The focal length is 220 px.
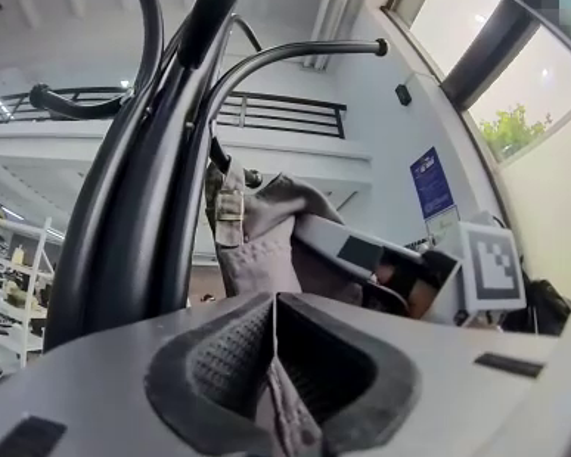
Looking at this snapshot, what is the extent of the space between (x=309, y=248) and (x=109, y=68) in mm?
4767

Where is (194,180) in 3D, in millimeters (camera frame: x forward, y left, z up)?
(110, 48, 24)

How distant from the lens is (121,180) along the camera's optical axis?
88mm

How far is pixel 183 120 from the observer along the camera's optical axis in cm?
11.4

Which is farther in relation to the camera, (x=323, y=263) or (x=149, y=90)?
(x=323, y=263)

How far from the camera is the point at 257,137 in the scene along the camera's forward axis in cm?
218.1

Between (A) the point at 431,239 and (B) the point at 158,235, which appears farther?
(A) the point at 431,239

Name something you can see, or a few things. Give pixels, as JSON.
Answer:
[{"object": "cap fabric", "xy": [282, 391]}]

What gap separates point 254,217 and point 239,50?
13.512ft

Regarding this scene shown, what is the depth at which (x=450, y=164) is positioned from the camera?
129.3 centimetres

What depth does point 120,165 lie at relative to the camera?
87mm

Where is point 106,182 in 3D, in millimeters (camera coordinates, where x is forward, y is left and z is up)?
(81, 80, 18)

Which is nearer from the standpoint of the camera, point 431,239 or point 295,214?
point 295,214

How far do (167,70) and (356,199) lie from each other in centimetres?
275.5

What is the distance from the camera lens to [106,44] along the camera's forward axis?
94.30 inches

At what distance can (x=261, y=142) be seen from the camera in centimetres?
217.1

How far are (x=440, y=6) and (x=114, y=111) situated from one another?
3.087 m

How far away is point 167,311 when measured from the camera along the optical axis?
0.292 feet
